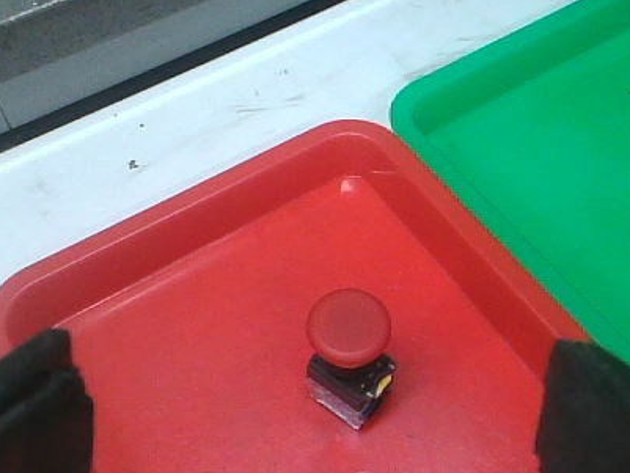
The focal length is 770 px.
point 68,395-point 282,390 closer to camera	point 68,395
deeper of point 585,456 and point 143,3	point 143,3
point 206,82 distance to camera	22 inches
